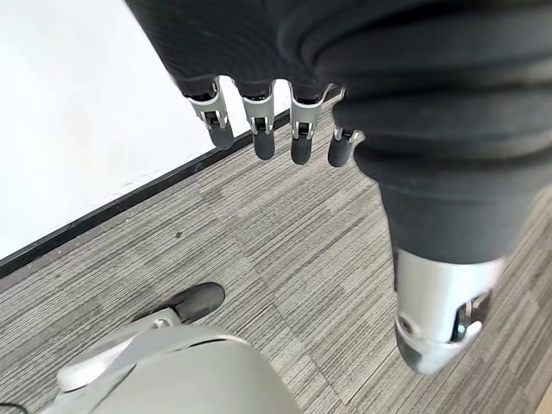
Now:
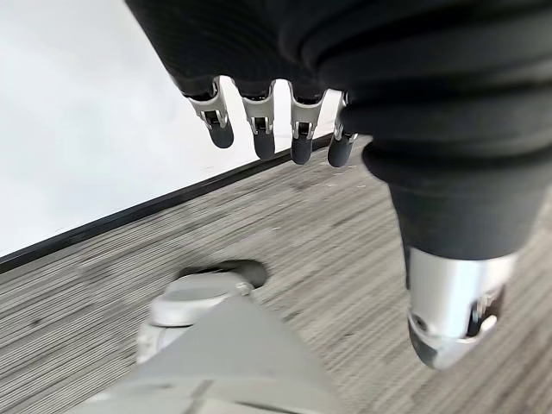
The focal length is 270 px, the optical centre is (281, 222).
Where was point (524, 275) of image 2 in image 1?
hidden
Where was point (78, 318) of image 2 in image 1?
[188, 242]
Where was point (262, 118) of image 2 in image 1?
on the gripper
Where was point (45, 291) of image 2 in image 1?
[158, 223]
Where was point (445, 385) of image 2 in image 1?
hidden
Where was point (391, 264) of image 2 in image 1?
hidden
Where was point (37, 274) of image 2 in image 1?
[148, 210]
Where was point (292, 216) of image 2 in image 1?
hidden
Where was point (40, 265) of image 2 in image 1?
[149, 202]
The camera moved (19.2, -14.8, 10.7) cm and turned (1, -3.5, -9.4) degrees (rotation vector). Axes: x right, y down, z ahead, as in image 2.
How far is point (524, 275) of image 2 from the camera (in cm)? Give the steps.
Same point in image 1: hidden, so can't triangulate
Depth by eye: about 87.3 cm
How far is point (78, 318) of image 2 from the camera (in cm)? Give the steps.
Same point in image 1: (188, 242)
Lens distortion: small
Without the rotation = (188, 242) rotated by (-1, 3.5, 9.4) degrees = (204, 232)
Shift in x = 204 - 78 = 126 px
Pixels from centre = 204 - 281 = -77 px
Depth = (focal length * move right - pixels from centre * move ahead) / shift = (270 * 19.2 - (-77) * 10.7) / 126 = (5184 - (-823.9)) / 126 = 6007.9 / 126 = 47.7 cm
